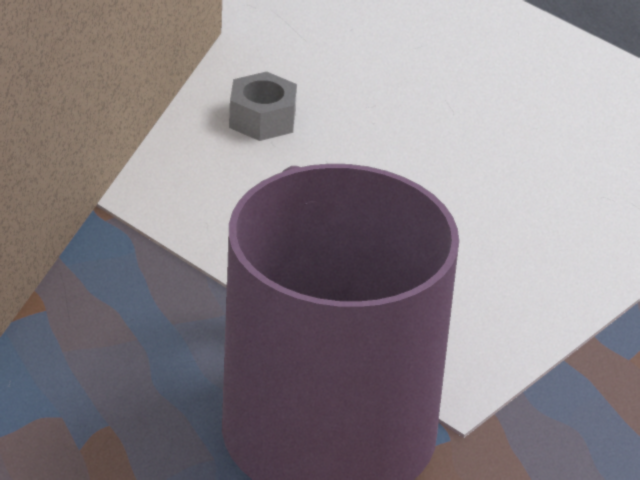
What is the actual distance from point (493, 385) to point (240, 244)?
143 mm

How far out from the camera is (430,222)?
894 millimetres

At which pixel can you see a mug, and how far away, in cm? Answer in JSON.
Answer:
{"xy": [330, 355], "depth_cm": 84.9}

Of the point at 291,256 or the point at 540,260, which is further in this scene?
the point at 540,260

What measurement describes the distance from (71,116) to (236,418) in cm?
17.1

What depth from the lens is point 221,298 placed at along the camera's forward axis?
100.0 cm

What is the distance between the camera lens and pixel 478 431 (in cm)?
94.0

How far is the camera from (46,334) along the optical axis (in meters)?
0.97

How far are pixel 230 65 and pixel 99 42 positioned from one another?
158 millimetres

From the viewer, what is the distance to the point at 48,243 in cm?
99.7

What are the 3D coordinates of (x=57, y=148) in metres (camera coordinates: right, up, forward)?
(-0.116, 0.040, 0.978)

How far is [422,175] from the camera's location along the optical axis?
1078 mm

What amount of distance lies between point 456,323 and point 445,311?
0.12 metres

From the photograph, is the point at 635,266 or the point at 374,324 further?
the point at 635,266

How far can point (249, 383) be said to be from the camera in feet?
2.88

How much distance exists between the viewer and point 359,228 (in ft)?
3.02

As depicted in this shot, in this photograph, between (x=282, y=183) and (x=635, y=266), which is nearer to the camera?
(x=282, y=183)

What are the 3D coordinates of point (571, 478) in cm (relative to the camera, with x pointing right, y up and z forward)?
(10.5, -9.9, 92.1)
